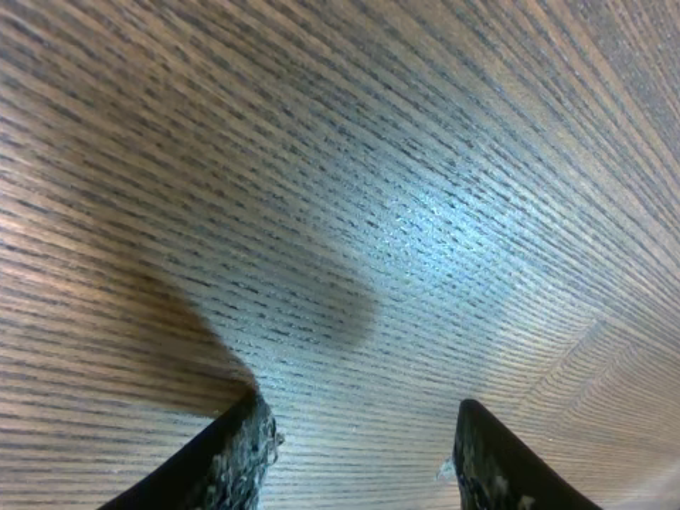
Find the real distance, not the image one, between pixel (169, 227) and pixel (43, 340).
=> 2.6 cm.
Pixel (43, 340) vs pixel (648, 207), which is nearer the lens?
=> Pixel (43, 340).
Is pixel (169, 227) less than 3.8 cm out from the lens? Reply YES or NO.
=> NO.
So how far away from us is pixel (444, 139) in this picture?
=> 8.1 cm.
From the camera, how far is pixel (41, 356)?
=> 7.2 cm.
Would you say pixel (607, 441) is behind pixel (269, 397), depth-wise, from the camera's view? Reply YES or NO.
=> YES.
Please give distance of pixel (648, 207) from pixel (41, 356).
=> 14.1 cm.
How far is pixel (444, 139) located from pixel (269, 397)?
=> 6.3 cm.
